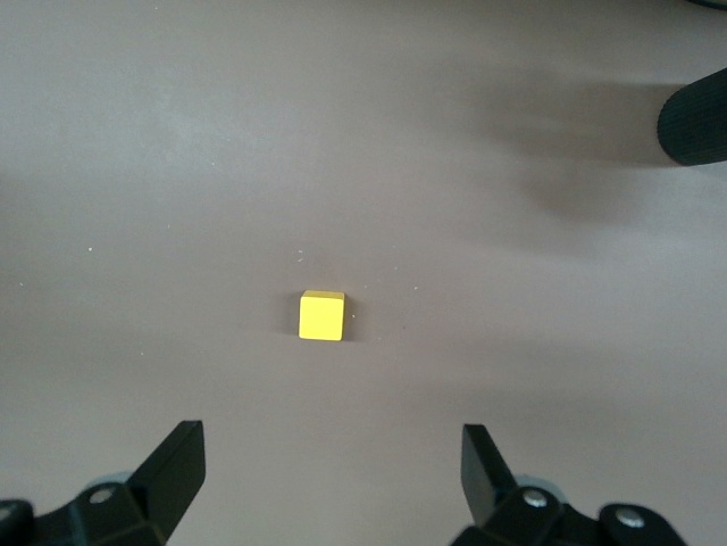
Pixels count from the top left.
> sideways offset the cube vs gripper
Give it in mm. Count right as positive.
-37
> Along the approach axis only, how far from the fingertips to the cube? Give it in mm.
344
